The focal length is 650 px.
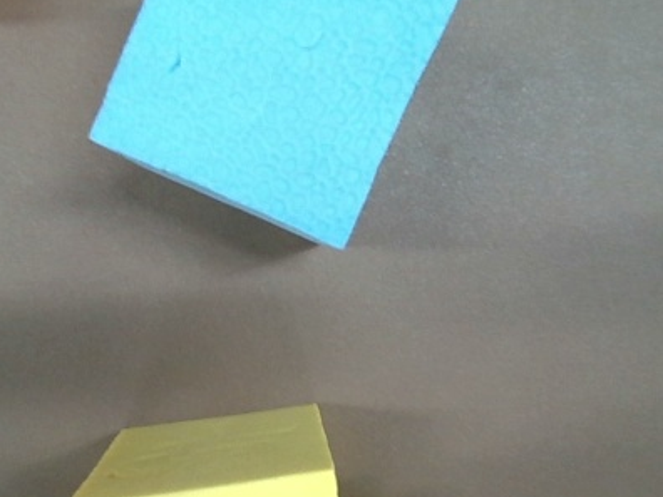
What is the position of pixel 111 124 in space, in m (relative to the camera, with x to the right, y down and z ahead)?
(-0.045, -0.025, 0.131)

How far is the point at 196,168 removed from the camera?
13.3cm

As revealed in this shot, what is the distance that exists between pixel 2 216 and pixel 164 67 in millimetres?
90

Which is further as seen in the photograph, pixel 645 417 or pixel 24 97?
pixel 645 417

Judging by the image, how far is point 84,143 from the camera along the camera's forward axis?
0.191 m

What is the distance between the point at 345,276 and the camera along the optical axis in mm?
200

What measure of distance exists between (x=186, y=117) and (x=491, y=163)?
0.346ft

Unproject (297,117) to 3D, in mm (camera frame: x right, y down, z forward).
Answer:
(-7, -26, 134)

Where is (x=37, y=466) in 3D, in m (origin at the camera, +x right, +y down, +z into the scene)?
(-0.092, 0.068, 0.191)

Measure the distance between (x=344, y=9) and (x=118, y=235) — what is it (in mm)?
99

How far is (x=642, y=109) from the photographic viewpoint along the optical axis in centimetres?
20.7

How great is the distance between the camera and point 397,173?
200 mm

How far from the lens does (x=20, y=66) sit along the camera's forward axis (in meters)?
0.189

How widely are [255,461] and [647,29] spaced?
17.2cm

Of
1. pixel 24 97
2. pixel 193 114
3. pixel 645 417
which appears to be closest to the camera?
pixel 193 114

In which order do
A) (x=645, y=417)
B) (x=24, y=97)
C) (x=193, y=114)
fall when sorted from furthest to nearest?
(x=645, y=417) > (x=24, y=97) > (x=193, y=114)

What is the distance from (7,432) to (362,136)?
0.471 ft

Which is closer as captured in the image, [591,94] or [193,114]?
[193,114]

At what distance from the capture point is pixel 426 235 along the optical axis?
0.202 meters

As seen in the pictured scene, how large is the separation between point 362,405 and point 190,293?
64 mm

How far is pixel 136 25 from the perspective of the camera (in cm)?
13.1

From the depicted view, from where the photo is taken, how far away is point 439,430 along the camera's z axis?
0.667 feet
